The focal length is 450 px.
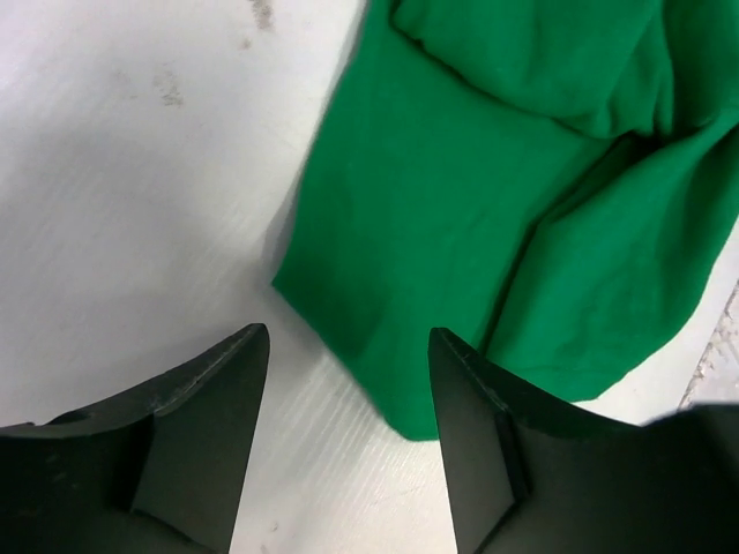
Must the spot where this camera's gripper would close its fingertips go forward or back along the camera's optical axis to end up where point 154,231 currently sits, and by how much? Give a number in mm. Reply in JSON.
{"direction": "back", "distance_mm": 24}

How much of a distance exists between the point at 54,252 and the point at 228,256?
44 mm

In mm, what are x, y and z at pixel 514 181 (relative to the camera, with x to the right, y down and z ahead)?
(66, -45, 199)

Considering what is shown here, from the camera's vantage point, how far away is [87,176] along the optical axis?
0.11m

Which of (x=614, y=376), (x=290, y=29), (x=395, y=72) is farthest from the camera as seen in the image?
(x=614, y=376)

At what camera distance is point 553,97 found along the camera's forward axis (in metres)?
0.19

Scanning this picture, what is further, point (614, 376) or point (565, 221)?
point (614, 376)

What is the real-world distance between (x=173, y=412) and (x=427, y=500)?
16.7 centimetres

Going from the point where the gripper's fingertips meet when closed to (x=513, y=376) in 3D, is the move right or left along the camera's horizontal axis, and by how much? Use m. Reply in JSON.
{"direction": "right", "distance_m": 0.038}

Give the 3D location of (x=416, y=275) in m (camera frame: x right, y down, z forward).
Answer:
(0.020, -0.004, 0.179)

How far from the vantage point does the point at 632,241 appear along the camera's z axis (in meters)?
0.22

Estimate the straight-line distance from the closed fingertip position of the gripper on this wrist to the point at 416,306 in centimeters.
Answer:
4.2

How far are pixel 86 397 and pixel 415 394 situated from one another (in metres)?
0.12

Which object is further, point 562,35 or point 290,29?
point 562,35

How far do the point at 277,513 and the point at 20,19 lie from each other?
166 millimetres

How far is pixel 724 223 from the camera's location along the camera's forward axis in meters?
0.23

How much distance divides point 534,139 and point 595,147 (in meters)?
0.04

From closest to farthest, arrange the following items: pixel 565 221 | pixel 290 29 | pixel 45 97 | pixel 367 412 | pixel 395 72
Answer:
1. pixel 45 97
2. pixel 290 29
3. pixel 395 72
4. pixel 367 412
5. pixel 565 221

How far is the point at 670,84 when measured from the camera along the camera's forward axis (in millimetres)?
208

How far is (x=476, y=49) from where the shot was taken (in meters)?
0.16

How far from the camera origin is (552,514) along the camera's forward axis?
0.204 ft

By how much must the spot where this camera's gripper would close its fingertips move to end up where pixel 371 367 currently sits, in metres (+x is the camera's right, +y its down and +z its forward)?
(0.008, 0.015, 0.025)

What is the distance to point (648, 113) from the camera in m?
0.21

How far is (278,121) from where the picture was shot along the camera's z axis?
139 millimetres

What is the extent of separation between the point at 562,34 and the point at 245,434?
0.19m

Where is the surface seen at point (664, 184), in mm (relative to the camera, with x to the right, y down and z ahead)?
(147, -49, 219)
